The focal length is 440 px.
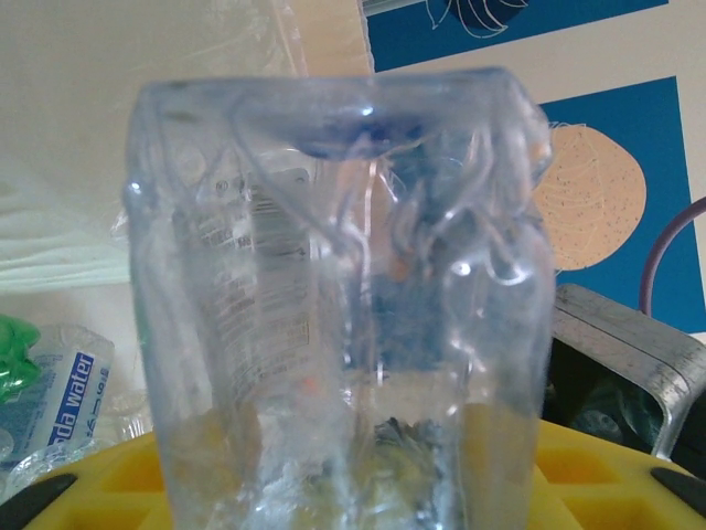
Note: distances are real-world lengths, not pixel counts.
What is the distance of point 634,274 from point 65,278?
0.790 meters

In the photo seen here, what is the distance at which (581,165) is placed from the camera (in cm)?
71.1

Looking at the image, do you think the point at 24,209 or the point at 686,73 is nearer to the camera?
the point at 24,209

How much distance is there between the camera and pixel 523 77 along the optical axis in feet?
2.338

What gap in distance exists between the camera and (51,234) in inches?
6.25

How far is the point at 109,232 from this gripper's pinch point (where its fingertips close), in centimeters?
10.4

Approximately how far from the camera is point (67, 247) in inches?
6.57

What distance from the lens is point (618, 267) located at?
716 mm

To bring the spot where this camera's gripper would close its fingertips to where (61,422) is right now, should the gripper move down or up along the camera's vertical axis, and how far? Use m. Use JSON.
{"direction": "down", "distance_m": 0.074}

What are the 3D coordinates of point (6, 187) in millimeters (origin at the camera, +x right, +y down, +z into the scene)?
(-109, -24, 135)

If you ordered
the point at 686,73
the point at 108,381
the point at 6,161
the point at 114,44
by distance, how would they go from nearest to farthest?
the point at 114,44
the point at 6,161
the point at 108,381
the point at 686,73

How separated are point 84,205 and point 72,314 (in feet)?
1.025

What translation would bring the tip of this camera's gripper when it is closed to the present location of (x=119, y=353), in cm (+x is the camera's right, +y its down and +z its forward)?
(-23.8, 5.6, 34.2)

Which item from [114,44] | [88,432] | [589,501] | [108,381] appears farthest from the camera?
[108,381]

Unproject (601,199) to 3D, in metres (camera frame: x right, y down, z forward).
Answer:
(0.410, -0.107, 0.711)

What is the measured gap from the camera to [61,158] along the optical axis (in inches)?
4.76

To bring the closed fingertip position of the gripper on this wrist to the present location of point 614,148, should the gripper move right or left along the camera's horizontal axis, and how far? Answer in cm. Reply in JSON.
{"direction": "right", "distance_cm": 42.4}

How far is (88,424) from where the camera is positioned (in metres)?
0.317

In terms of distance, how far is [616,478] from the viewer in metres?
0.062

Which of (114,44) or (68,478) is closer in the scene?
(68,478)

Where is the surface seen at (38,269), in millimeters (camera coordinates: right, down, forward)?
(-138, 2, 188)

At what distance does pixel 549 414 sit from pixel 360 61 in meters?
0.284

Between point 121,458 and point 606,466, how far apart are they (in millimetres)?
76

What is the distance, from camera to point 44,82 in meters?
0.108

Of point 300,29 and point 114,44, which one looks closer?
point 114,44

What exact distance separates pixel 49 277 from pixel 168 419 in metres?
0.178

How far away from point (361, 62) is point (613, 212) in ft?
1.886
